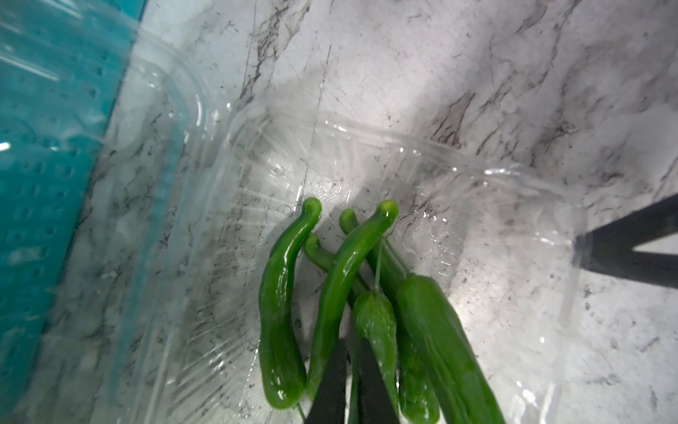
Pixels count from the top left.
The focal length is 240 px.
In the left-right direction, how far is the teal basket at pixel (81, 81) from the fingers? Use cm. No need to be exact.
Around 14 centimetres left.
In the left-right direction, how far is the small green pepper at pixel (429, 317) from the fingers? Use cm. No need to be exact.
Around 3 centimetres right.
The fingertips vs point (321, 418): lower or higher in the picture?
The fingertips are higher in the picture.
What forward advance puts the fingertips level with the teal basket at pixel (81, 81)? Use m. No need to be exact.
The teal basket at pixel (81, 81): 0.08 metres.
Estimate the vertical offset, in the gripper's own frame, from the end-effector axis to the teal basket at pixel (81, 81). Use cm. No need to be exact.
Go 9 centimetres up.
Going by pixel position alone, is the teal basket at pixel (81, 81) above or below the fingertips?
In the image, the teal basket at pixel (81, 81) is above the fingertips.
